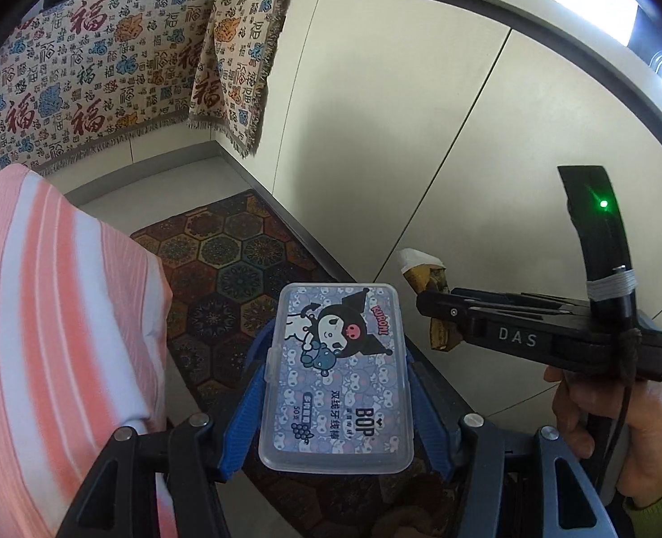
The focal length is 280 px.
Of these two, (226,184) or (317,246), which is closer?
(317,246)

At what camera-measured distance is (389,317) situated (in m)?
0.124

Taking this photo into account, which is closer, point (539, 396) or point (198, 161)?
point (539, 396)

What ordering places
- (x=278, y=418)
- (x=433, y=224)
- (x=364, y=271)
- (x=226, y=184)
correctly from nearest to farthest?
(x=278, y=418)
(x=433, y=224)
(x=364, y=271)
(x=226, y=184)

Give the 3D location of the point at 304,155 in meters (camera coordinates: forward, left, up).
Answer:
(0.623, 0.065, 0.275)

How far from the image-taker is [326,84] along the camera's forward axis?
18.94 inches

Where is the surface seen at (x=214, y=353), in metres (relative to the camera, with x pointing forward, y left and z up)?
(0.555, 0.263, -0.185)

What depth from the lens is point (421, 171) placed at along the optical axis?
0.420m

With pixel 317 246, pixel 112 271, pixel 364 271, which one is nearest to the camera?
pixel 112 271

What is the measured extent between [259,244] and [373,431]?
753mm

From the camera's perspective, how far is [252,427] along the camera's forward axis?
0.084 meters

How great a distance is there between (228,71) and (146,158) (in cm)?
46.8

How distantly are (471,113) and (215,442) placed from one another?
0.440 m

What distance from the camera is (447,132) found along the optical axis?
356 millimetres

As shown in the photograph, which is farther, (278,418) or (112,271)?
(112,271)

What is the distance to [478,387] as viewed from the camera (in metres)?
0.472

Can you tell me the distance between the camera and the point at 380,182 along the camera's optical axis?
1.615 ft

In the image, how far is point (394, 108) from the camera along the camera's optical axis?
0.403m

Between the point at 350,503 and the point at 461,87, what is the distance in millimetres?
760

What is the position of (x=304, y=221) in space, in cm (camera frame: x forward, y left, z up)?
(72.6, 7.1, 12.8)

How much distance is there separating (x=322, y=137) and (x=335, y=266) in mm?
329

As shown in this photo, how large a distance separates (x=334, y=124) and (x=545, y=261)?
462 mm

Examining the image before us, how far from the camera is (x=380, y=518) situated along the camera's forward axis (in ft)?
1.168
